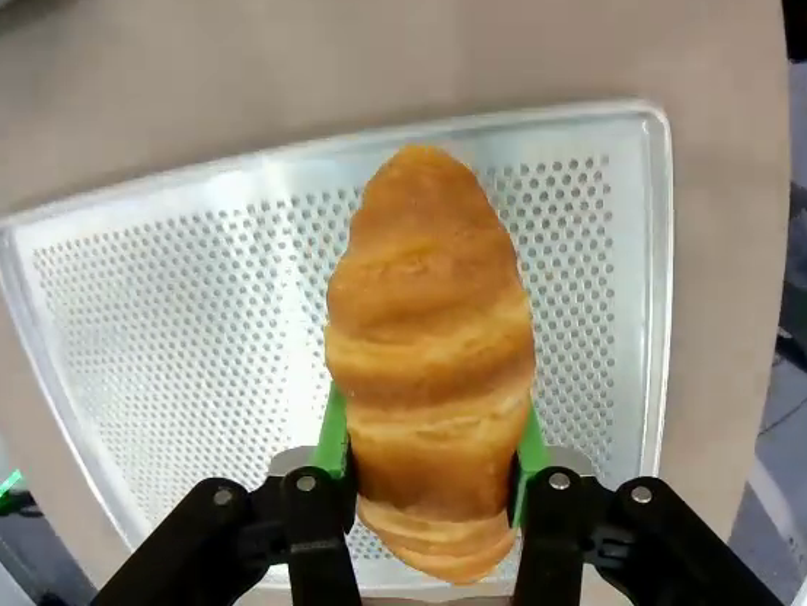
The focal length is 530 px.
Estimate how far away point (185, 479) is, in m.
0.325
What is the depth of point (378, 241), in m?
0.112
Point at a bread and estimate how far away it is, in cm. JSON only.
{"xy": [430, 351], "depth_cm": 10.7}
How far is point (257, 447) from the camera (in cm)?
31.1
